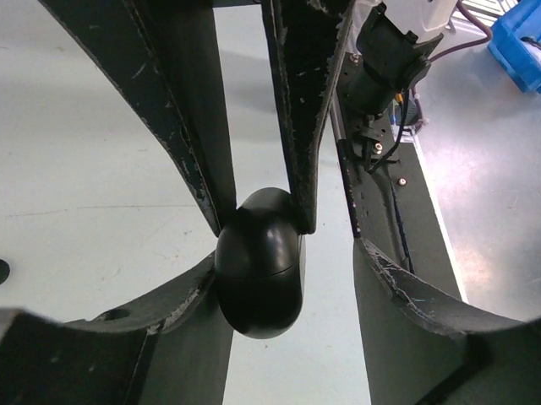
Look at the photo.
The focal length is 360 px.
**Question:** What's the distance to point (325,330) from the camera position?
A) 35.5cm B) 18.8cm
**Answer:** A

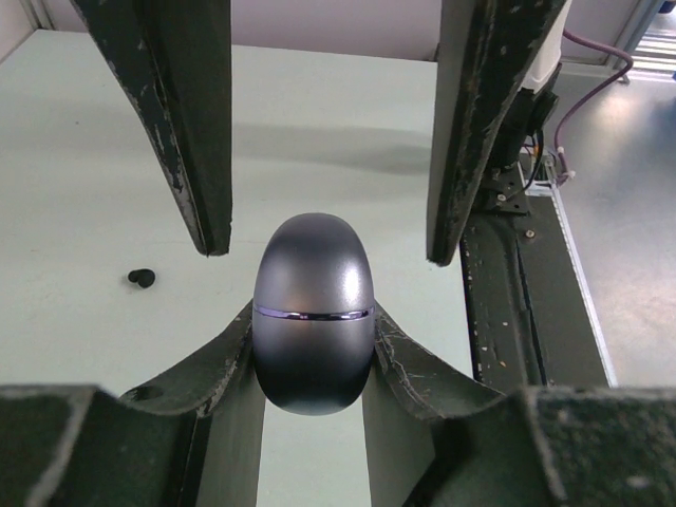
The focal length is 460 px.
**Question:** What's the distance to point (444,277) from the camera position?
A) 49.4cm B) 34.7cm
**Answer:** A

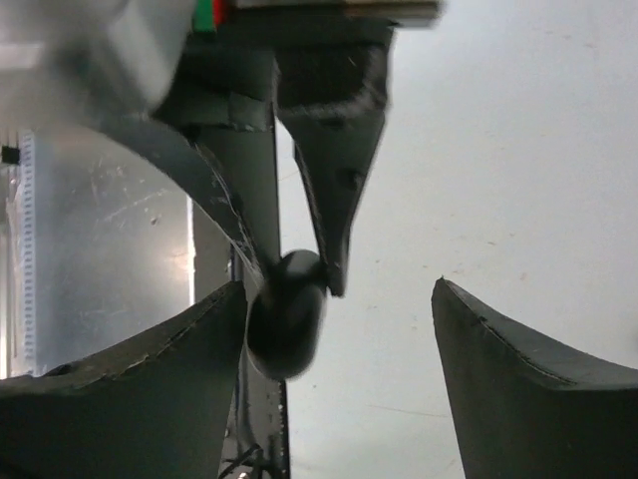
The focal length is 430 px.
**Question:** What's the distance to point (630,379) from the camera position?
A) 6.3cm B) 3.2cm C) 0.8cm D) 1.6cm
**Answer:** A

